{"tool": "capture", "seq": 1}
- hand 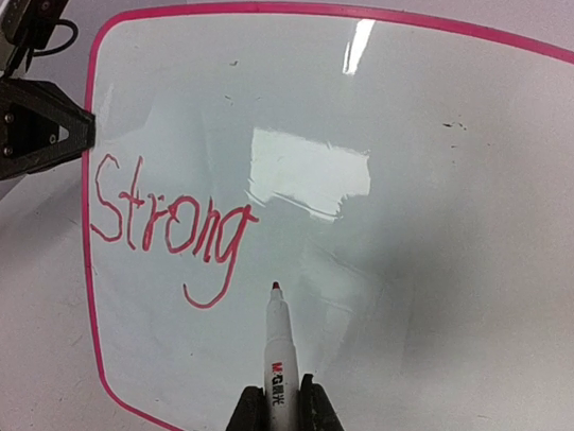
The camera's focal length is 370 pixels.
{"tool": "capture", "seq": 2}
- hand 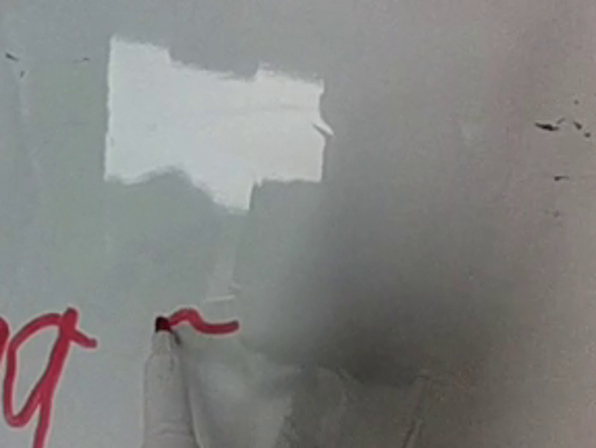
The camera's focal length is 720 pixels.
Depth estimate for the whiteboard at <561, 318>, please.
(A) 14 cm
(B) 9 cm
(A)
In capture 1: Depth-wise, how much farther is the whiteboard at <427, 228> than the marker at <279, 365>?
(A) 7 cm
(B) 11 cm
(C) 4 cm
(A)
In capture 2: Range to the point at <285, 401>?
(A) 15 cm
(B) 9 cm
(A)
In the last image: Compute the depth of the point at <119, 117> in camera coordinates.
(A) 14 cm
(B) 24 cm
(A)
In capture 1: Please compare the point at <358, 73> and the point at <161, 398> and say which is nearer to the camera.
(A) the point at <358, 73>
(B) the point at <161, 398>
(A)
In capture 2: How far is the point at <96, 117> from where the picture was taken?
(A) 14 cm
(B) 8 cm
(A)
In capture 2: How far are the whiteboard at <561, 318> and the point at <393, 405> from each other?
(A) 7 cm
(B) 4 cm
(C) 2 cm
(B)
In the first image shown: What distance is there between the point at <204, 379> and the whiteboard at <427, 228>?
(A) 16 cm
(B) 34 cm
(A)
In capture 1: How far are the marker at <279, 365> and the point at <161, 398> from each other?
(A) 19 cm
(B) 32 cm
(A)
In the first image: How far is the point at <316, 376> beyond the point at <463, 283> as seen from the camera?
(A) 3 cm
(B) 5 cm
(A)
